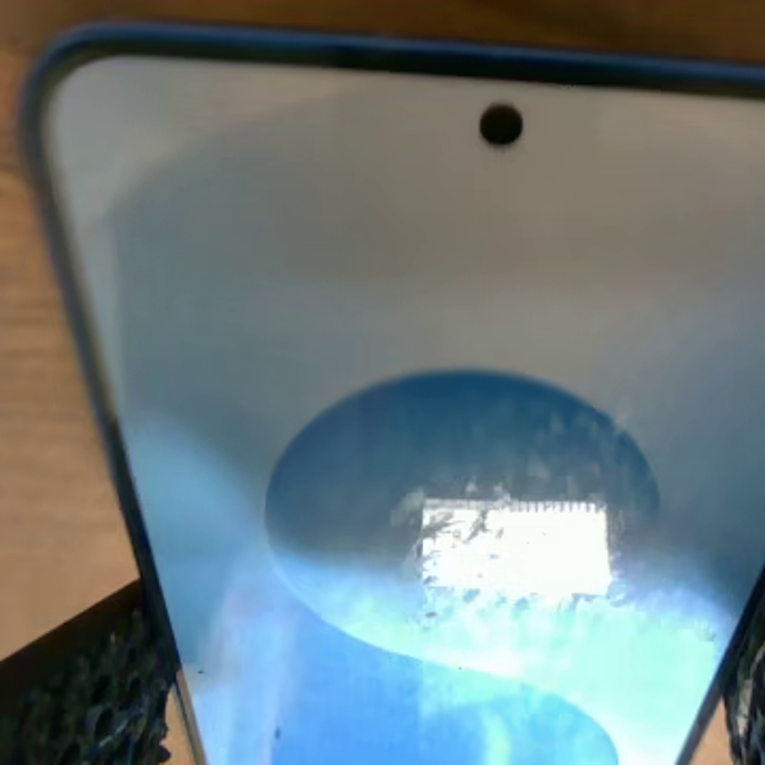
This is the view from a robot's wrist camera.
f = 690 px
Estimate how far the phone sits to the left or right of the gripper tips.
Right: 0.3 centimeters.
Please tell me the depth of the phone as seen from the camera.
7.7 centimeters.
